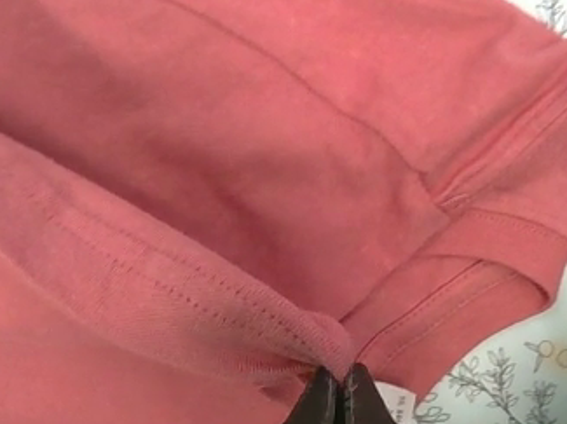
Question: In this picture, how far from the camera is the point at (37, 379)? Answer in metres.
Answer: about 0.228 metres

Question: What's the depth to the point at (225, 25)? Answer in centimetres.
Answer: about 22.4 centimetres

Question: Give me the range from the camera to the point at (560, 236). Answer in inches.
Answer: about 9.0 inches

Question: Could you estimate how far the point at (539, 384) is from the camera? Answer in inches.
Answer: about 9.5 inches

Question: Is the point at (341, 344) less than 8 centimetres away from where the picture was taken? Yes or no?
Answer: no

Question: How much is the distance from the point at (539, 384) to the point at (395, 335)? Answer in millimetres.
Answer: about 60 millimetres

